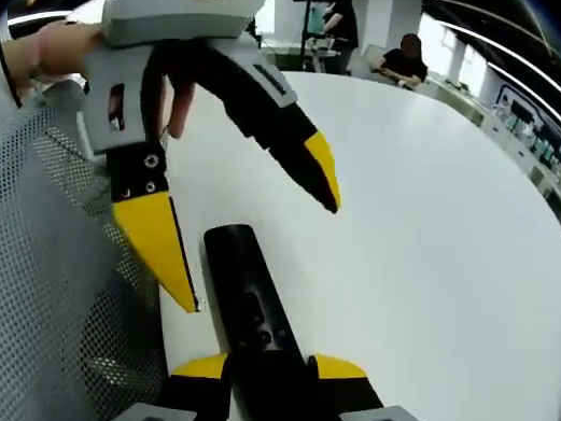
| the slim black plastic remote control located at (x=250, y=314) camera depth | 0.108 m. |
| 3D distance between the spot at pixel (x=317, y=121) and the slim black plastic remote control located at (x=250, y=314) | 0.318 m. |
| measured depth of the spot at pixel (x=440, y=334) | 0.123 m. |
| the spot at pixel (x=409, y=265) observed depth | 0.166 m. |
